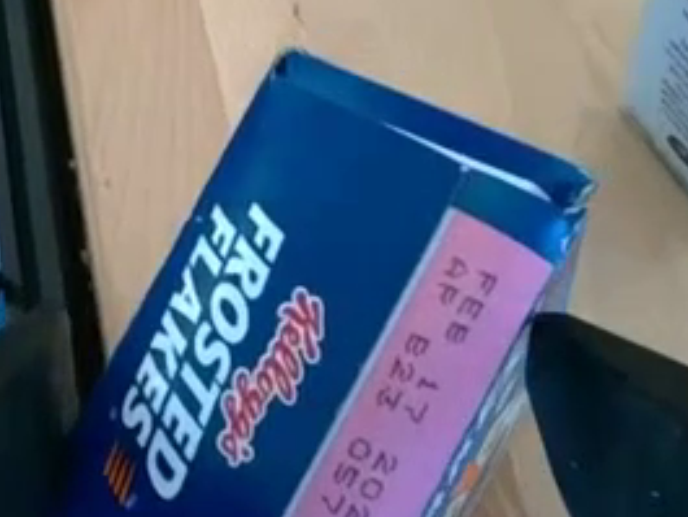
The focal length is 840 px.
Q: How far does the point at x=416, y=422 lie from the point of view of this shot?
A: 8.6 cm
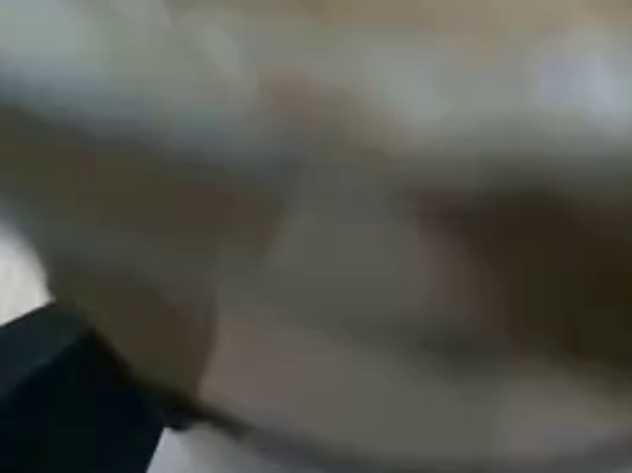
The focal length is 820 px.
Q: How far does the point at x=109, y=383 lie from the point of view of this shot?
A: 8.9 cm
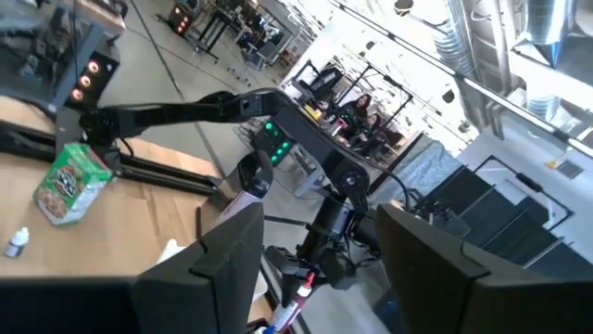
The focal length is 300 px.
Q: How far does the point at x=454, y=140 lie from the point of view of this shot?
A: 457.5 cm
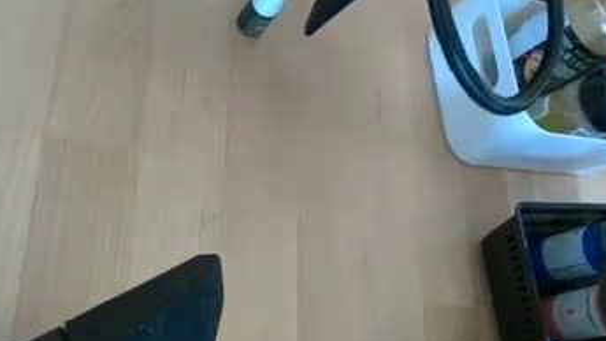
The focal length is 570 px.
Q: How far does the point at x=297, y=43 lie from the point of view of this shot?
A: 39.6 cm
